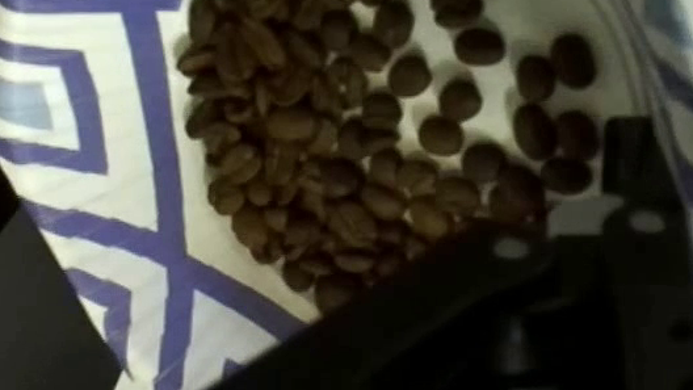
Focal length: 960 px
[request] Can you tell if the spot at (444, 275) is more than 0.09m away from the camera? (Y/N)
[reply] Y.
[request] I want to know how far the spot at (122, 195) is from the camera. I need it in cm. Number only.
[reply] 22.4
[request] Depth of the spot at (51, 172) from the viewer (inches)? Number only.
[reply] 8.6
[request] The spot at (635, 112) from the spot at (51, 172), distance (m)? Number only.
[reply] 0.124
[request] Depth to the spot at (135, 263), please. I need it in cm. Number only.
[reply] 22.5
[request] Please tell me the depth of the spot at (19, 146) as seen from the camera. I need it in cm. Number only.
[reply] 21.5
